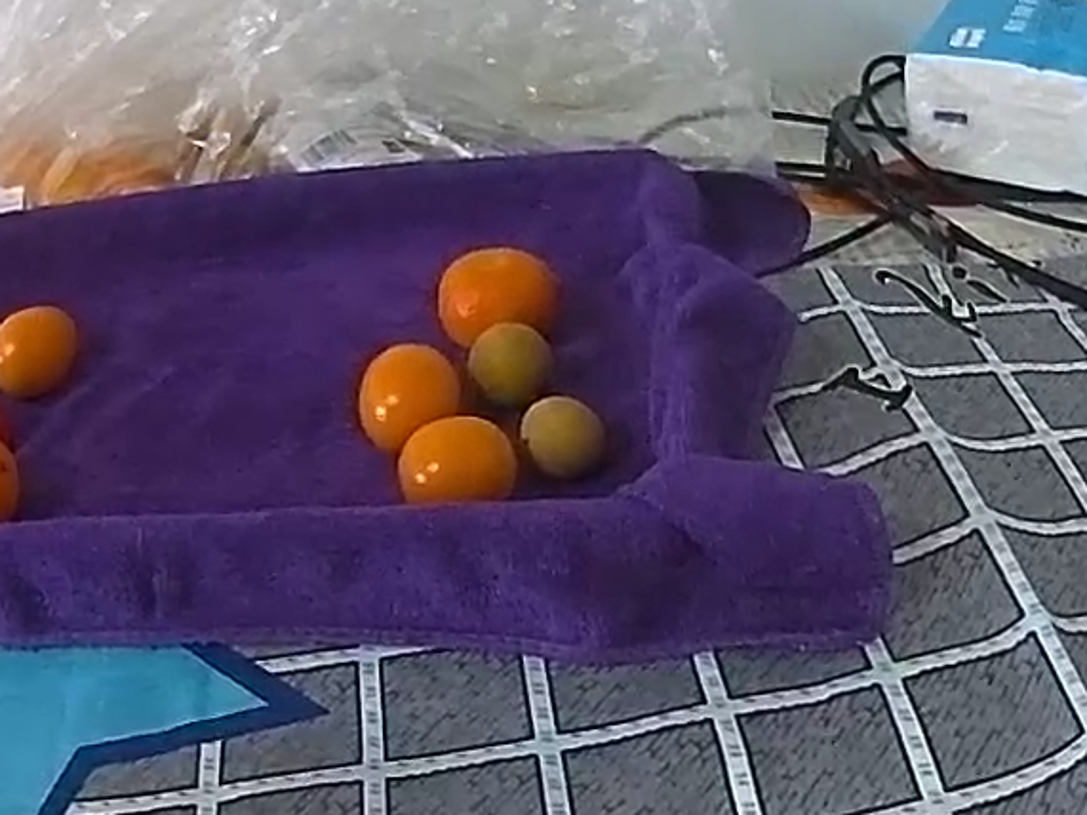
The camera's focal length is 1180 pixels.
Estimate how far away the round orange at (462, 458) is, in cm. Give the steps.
True size ≈ 3.2 cm
Endpoints: (398, 462), (514, 456)
Size in pixels = √((514 - 398)² + (462 - 456)²) = 116 px
Distance = focal length · true size / size in pixels = 1180 · 3.2 / 116 = 32.6 cm
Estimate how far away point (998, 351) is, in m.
0.380
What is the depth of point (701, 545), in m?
0.285
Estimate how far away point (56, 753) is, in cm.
29.0
